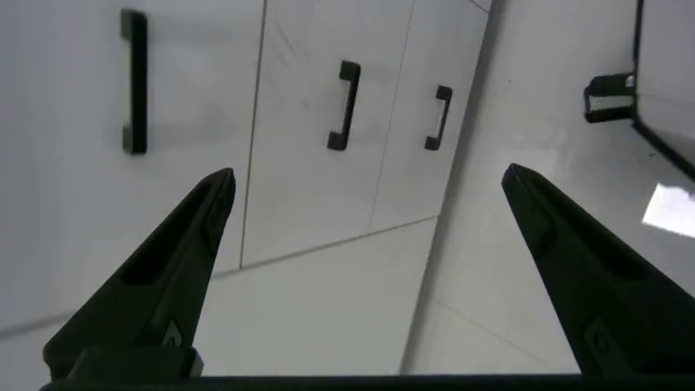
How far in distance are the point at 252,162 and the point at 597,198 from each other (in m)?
0.585

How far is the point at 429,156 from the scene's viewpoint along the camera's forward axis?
568mm

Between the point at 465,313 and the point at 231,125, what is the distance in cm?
66.7

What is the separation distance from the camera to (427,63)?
0.496m

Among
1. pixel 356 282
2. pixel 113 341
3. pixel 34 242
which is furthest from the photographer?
pixel 356 282

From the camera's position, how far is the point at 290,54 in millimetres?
352

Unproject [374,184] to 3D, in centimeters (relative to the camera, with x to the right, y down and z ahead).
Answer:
(3.9, -2.8, 49.6)

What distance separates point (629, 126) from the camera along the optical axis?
0.571 meters

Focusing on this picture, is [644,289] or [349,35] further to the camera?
[349,35]

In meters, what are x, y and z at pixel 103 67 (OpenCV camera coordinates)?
(-0.178, -0.100, 0.258)

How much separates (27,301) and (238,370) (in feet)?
0.776

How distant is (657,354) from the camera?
0.221 ft

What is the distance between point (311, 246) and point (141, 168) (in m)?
0.217

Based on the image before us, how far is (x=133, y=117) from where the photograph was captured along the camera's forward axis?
0.263 metres

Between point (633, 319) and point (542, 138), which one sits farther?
point (542, 138)

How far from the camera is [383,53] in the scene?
0.435 m

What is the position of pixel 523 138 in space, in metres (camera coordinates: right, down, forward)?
(0.341, -0.126, 0.678)

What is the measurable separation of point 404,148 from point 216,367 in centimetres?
37.4

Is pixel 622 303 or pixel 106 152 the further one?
pixel 106 152

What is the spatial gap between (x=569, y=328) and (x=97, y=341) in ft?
0.364

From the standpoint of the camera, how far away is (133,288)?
0.249 ft

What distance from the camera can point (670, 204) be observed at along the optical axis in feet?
1.789

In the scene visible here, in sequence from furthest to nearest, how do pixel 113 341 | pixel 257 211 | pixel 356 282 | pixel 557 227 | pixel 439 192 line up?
pixel 439 192, pixel 356 282, pixel 257 211, pixel 557 227, pixel 113 341
